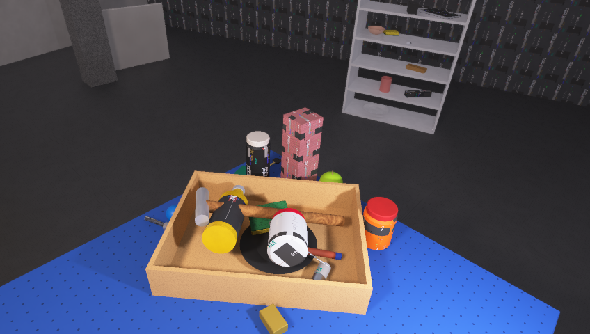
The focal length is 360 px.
the block at (x=273, y=320) to the hammer at (x=255, y=211) straight line: 22.1 cm
camera-to-battery at (x=321, y=272) distance: 71.0 cm
closer to viewer the spot at pixel (x=413, y=137) vs the jar at (x=287, y=238): the jar at (x=287, y=238)
depth at the spot at pixel (x=192, y=282): 64.9 cm
farther target (the spot at pixel (x=36, y=225), the block at (x=273, y=320)): the spot at pixel (x=36, y=225)
the hammer at (x=255, y=211) camera distance: 75.9 cm
proximity winner the spot at pixel (x=220, y=115) vs the spot at pixel (x=312, y=175): the spot at pixel (x=312, y=175)
